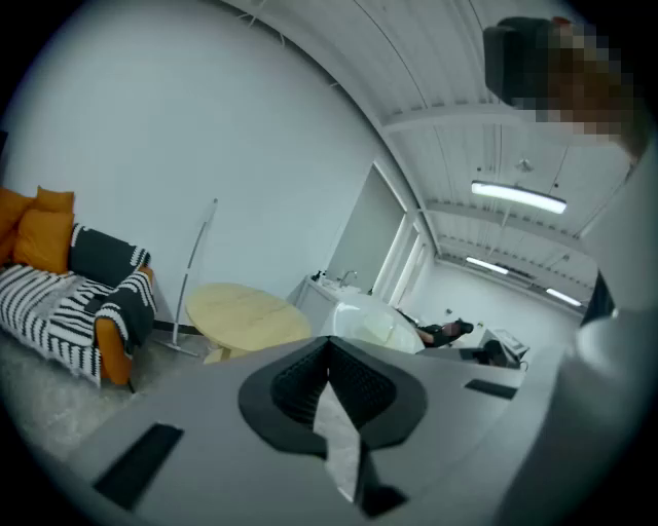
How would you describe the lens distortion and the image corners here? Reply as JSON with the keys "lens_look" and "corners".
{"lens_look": "strong fisheye curve", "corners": "dark or black"}

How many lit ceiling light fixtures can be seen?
Three lit ceiling light fixtures can be seen.

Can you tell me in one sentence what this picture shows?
A tilted fisheye view from a gripper shows a white-walled room with a couch, a round wooden table, a sink area and a person in the background, while another person with a pixelated face leans in at the top right.

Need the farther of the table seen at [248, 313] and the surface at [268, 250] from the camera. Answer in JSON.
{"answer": "surface at [268, 250]"}

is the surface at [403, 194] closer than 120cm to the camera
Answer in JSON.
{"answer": false}

